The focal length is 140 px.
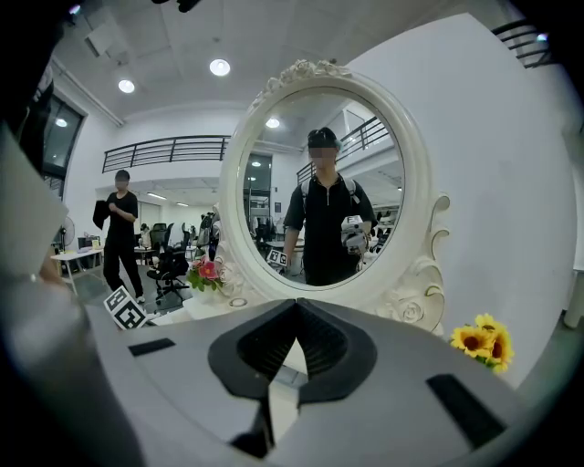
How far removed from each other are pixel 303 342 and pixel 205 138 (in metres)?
4.93

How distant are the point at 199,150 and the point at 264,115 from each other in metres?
4.37

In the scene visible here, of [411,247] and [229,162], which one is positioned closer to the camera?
[411,247]

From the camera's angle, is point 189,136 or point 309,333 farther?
point 189,136

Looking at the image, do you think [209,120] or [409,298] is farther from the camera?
[209,120]

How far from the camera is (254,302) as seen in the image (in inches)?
13.88

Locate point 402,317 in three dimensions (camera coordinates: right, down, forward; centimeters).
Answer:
(21.5, 17.2, 20.8)

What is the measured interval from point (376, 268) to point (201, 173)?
4.35 metres

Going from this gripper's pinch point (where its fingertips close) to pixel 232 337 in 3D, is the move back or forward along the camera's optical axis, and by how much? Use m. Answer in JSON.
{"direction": "back", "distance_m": 0.054}

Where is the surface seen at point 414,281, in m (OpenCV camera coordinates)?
(0.226, 0.094, 0.205)

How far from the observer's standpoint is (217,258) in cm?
43.2

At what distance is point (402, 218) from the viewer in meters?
0.23

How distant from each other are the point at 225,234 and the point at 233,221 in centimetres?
4.7

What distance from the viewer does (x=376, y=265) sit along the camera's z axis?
0.822 ft

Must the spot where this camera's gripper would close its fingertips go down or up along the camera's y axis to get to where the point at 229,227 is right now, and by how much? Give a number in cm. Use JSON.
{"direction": "up", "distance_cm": 6.6}

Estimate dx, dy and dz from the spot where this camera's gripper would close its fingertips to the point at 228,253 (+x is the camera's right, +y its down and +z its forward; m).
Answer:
(-0.198, 0.012, 0.291)

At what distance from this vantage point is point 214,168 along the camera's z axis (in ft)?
10.79

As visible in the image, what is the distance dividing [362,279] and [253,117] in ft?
1.77

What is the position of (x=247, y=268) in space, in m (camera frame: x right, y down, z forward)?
(-0.131, 0.101, 0.361)

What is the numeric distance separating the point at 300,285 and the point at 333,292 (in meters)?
0.09

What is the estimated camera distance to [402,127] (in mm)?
189

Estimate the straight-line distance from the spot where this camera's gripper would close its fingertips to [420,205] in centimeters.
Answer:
26.9

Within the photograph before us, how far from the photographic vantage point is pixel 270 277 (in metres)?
0.36

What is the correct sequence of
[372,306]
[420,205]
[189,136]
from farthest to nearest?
[189,136]
[372,306]
[420,205]

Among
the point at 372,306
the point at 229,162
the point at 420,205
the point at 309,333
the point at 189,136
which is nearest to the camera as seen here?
the point at 309,333

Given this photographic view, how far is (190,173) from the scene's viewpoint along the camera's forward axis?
3.10 metres

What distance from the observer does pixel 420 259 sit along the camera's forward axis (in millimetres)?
200
